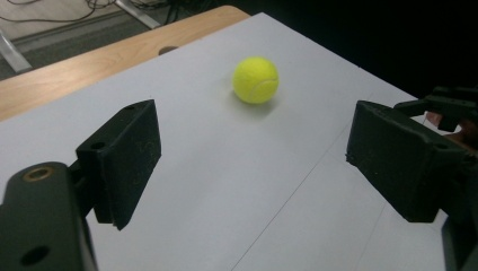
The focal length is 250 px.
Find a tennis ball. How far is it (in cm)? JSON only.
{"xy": [256, 76], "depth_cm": 32.3}
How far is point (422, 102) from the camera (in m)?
0.319
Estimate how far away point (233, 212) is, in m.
0.258
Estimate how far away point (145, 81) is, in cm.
35.7
